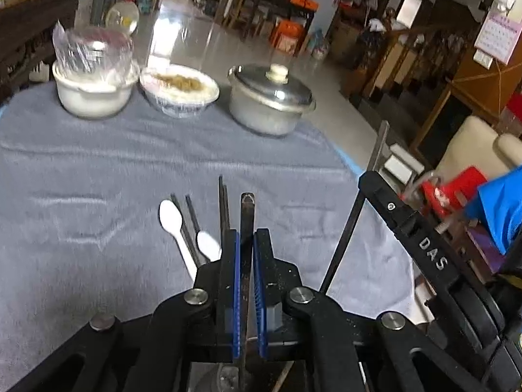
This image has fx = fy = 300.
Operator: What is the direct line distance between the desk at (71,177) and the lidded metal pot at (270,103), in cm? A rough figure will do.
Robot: ~41 cm
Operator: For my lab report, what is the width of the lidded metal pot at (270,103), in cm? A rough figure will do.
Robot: ~20 cm
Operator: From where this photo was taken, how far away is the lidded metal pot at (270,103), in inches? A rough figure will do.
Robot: ~24 in
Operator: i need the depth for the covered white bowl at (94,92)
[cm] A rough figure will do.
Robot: ~47 cm
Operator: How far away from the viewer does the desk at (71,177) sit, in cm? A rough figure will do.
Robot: ~40 cm
